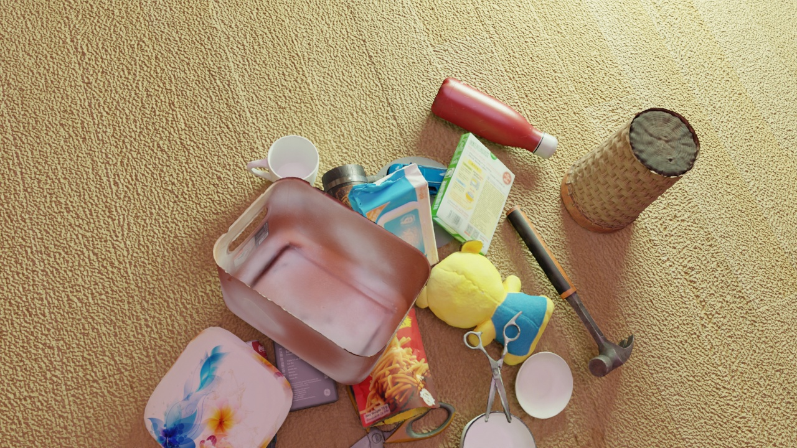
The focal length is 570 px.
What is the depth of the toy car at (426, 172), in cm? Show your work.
Opposite edges: (390, 165), (439, 188)
True size parallel to the image plane ≈ 9.3 cm
Size in pixels = √((439 - 390)² + (188 - 165)²) = 54 px
Depth = focal length × true size / size in pixels = 570 × 9.3 / 54 = 98.2 cm
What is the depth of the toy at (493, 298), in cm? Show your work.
Opposite edges: (434, 265), (541, 336)
True size parallel to the image plane ≈ 20.8 cm
Size in pixels = √((541 - 434)² + (336 - 265)²) = 128 px
Depth = focal length × true size / size in pixels = 570 × 20.8 / 128 = 92.6 cm
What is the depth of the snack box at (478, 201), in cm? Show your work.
Opposite edges: (490, 151), (454, 238)
True size parallel to the image plane ≈ 16.1 cm
Size in pixels = √((490 - 454)² + (238 - 151)²) = 94 px
Depth = focal length × true size / size in pixels = 570 × 16.1 / 94 = 97.6 cm
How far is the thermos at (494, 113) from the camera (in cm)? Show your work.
Opposite edges: (437, 93), (556, 151)
True size parallel to the image plane ≈ 24.0 cm
Size in pixels = √((556 - 437)² + (151 - 93)²) = 132 px
Depth = focal length × true size / size in pixels = 570 × 24.0 / 132 = 103.6 cm
